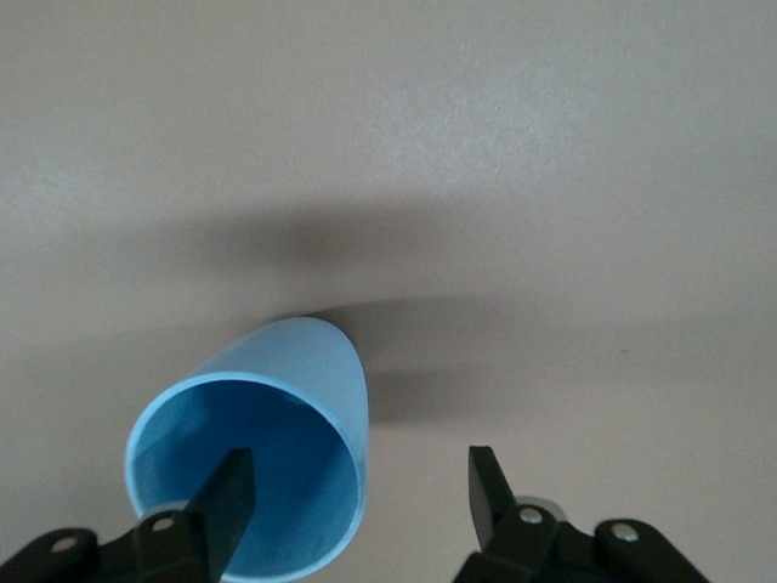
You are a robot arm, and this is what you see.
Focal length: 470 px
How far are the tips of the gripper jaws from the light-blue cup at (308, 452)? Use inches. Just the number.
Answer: 2.9
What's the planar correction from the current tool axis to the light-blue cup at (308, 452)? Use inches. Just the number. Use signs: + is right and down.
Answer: -1.1, 1.0
